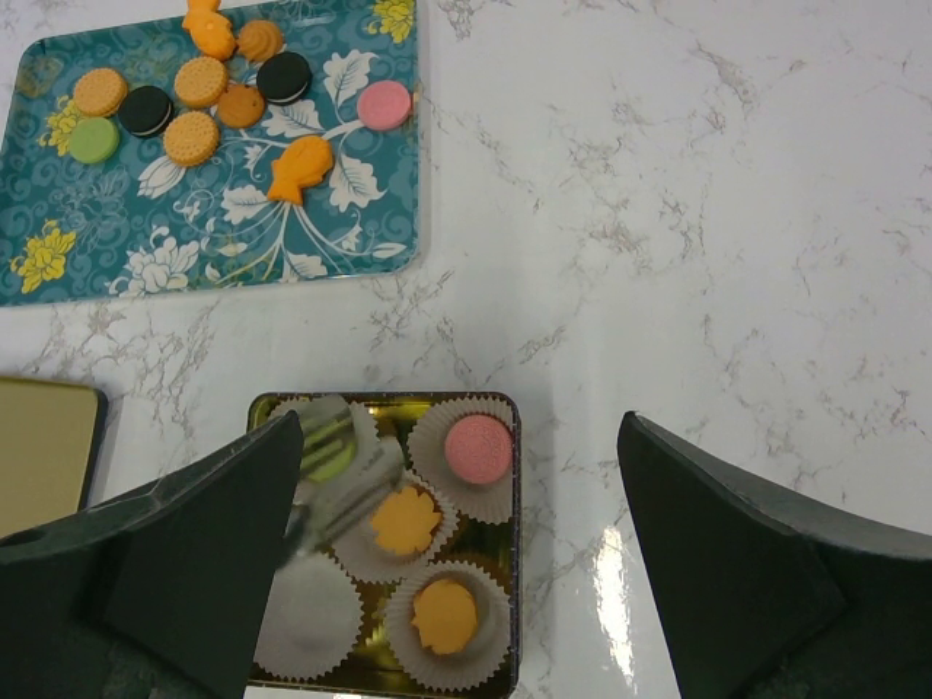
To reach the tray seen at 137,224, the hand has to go left.
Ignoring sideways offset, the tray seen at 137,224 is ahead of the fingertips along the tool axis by 12 inches.
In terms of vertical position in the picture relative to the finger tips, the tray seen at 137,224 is further up.
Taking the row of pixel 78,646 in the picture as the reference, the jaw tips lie above it.
